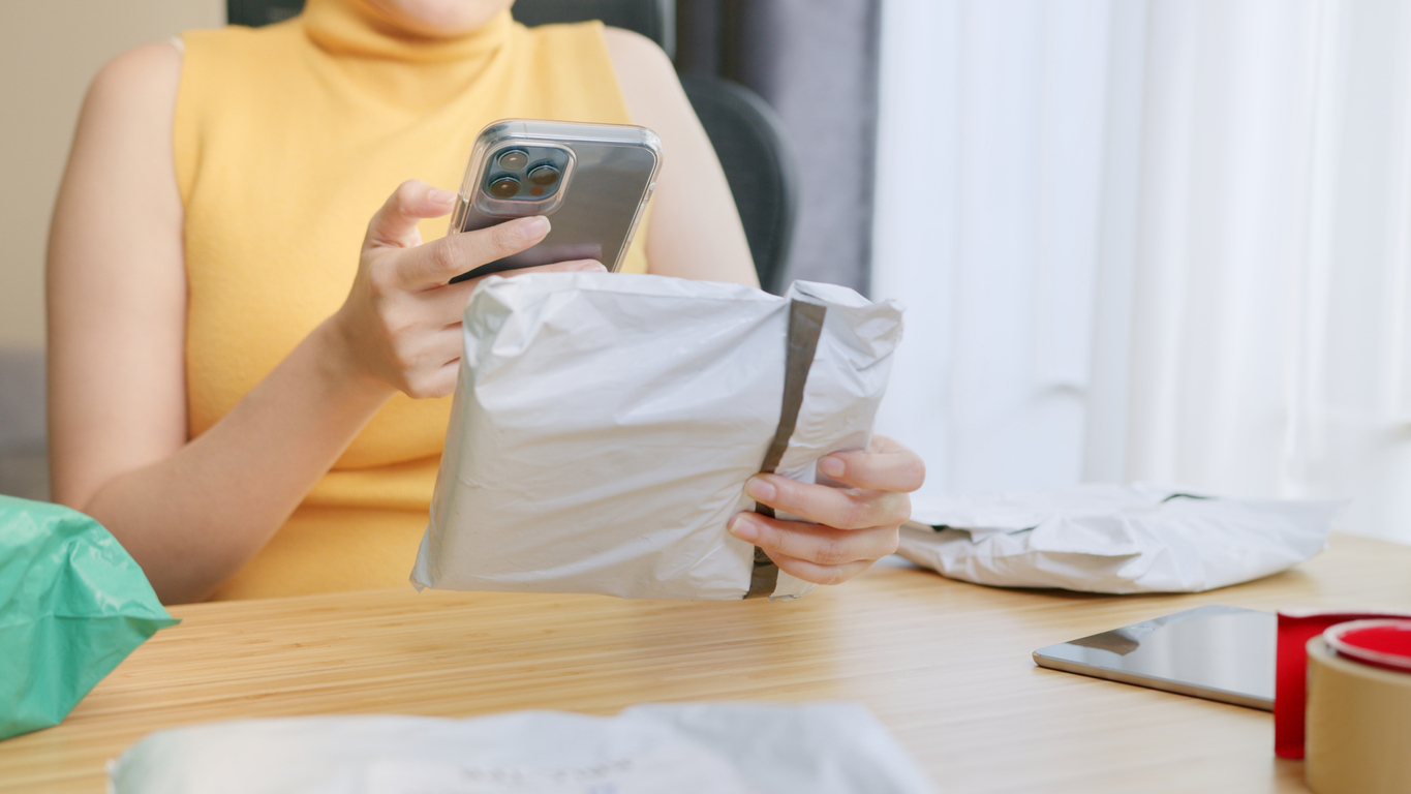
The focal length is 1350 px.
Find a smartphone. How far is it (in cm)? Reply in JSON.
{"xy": [1184, 655], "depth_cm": 62.2}
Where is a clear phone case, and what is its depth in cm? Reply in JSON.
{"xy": [560, 186], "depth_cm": 64.7}
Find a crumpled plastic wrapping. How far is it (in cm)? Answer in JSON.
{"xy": [637, 430], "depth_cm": 54.2}
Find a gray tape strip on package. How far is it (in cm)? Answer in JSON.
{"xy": [788, 419], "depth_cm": 56.5}
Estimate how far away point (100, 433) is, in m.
0.904
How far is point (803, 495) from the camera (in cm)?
60.2
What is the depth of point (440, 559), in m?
0.566
